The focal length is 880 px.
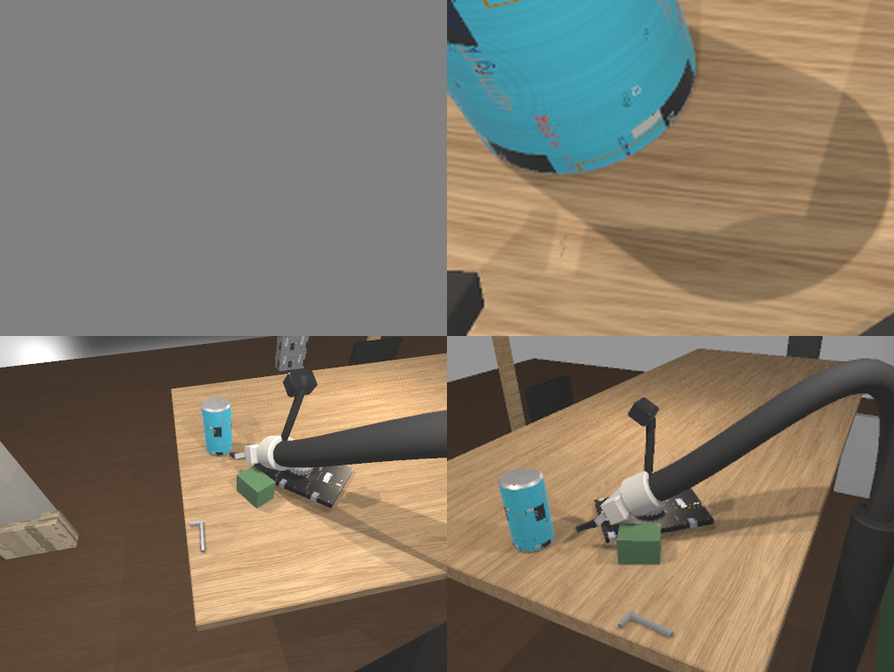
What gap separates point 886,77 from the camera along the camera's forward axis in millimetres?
247

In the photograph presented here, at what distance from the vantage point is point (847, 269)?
0.216m

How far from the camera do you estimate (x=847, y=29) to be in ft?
0.852

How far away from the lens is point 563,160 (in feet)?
0.792

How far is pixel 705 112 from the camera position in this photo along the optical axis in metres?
0.254

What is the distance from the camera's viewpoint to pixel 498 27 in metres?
0.200

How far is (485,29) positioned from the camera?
201 mm

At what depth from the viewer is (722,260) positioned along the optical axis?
226 millimetres
